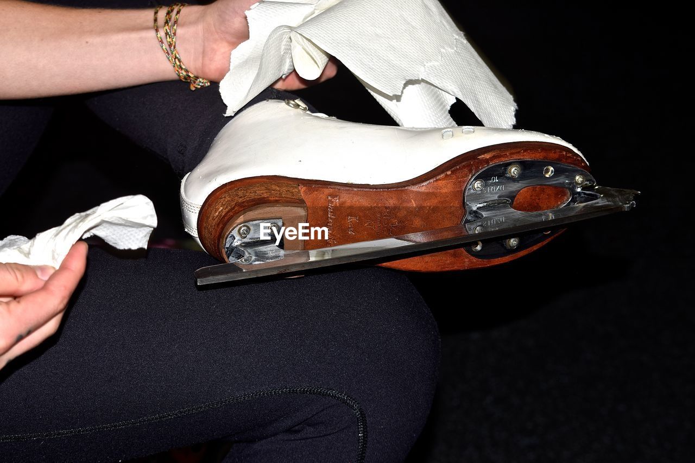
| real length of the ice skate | 28.5 cm |
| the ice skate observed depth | 60.3 cm |
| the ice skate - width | 8.5 cm |
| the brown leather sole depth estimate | 60.3 cm |
